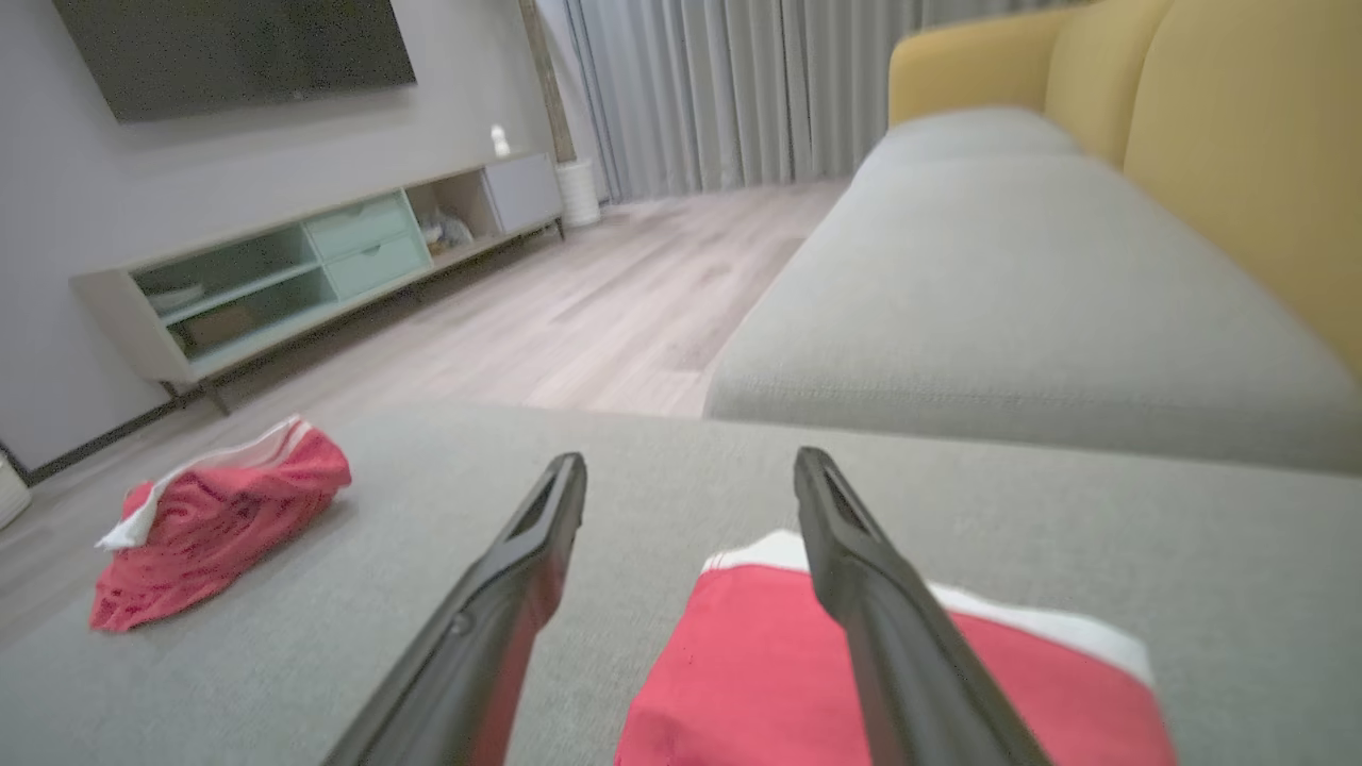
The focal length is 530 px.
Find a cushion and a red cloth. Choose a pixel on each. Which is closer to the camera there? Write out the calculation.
Cushion: pixel (1000, 304), depth ~ 51.5 cm
Red cloth: pixel (234, 509), depth ~ 33.4 cm
Comparison: 33.4 < 51.5
Answer: red cloth
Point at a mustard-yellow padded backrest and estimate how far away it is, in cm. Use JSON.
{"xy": [1246, 126], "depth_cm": 61.9}
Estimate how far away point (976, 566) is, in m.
0.242
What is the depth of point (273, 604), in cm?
31.0
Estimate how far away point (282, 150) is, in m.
1.973
